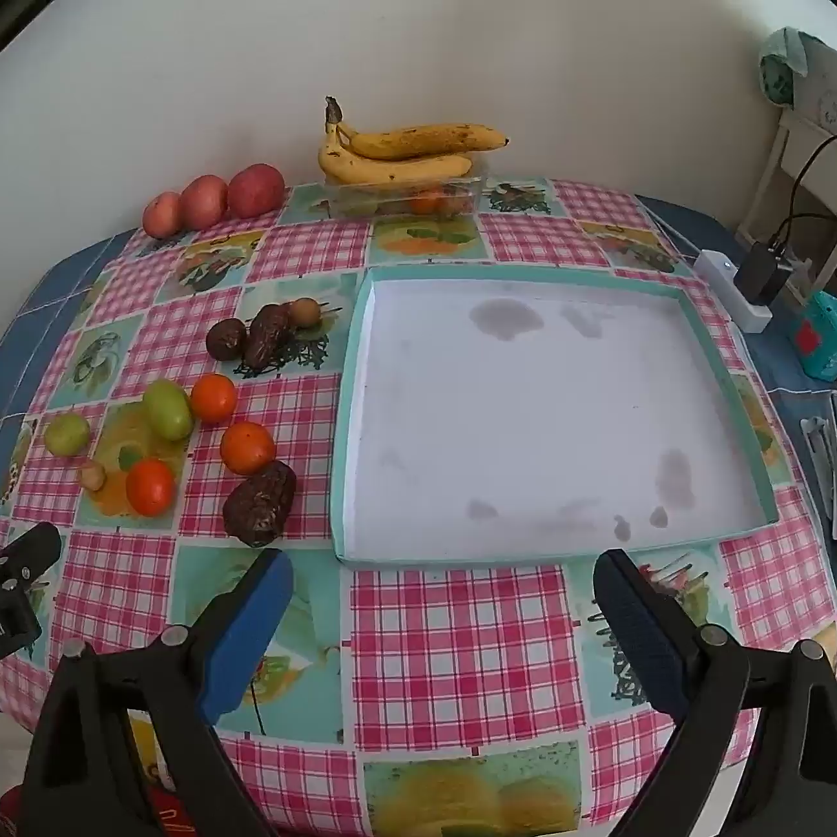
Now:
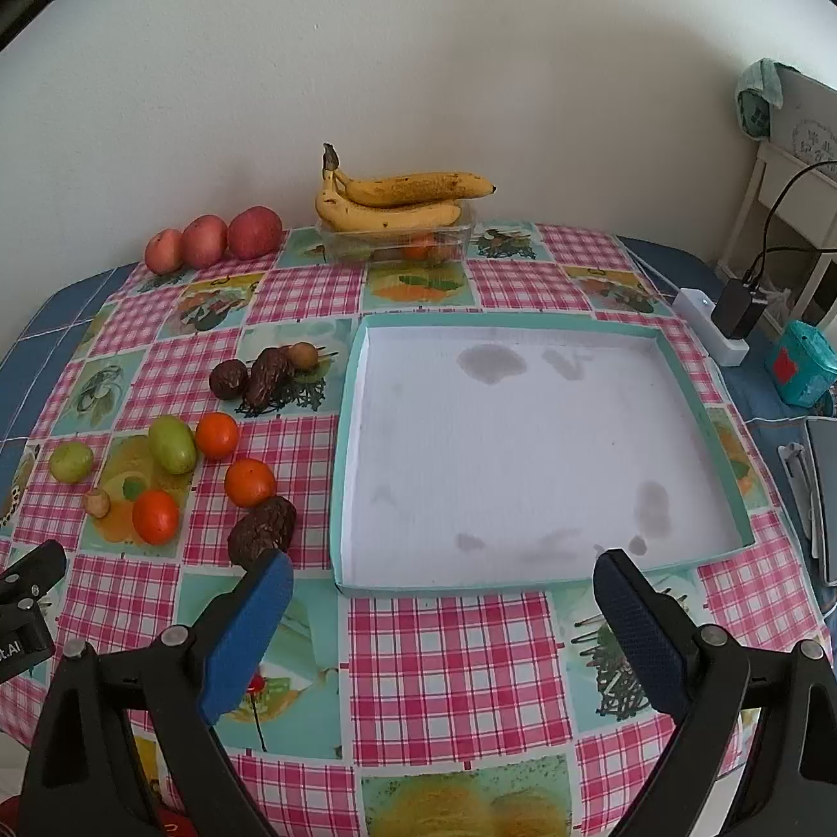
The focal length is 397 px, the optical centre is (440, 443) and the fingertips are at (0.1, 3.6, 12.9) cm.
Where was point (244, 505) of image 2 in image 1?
[241, 471]
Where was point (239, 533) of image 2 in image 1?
[236, 501]
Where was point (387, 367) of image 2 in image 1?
[394, 322]
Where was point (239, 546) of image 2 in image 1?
[235, 516]
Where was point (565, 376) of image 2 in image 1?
[583, 334]
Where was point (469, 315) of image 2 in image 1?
[482, 268]
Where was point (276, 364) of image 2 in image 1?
[277, 322]
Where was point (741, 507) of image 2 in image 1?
[766, 482]
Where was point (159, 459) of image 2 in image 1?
[154, 426]
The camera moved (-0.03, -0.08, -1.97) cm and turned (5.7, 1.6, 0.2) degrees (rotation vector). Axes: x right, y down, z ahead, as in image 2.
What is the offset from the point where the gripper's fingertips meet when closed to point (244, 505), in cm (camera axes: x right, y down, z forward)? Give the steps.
Match in image 1: (241, 471)
Lens distortion: too large to triangulate
Depth by eye ≈ 24.2 cm
Right of the camera ≈ -13.2 cm
Down from the camera ≈ 4.2 cm
Offset = (right, down, depth) − fingertips = (-13.2, 4.2, 24.2) − (0.1, 3.6, 12.9) = (-13.3, 0.6, 11.3) cm
Between the fingers? no
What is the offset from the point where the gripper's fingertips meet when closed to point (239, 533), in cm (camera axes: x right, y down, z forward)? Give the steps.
Match in image 1: (236, 501)
Lens distortion: large, but it mostly cancels out here
With the camera's turn undone = (236, 501) rotated by (-5.7, -1.6, -0.2) degrees = (218, 544)
Shift in x = 218 − 239 = -21 px
Pixels from centre = 218 − 440 = -222 px
Depth = (focal length × move right − pixels from centre × move ahead) / shift = (397 × (-0.03) − (-222) × (-1.97)) / (-21) = (-11.91 − 437.34) / (-21) = -449.25 / (-21) = 21.4 cm
Right of the camera ≈ -12.1 cm
Down from the camera ≈ 5.4 cm
Offset = (right, down, depth) − fingertips = (-12.1, 5.4, 21.4) − (0.1, 3.6, 12.9) = (-12.2, 1.8, 8.5) cm
Between the fingers? no
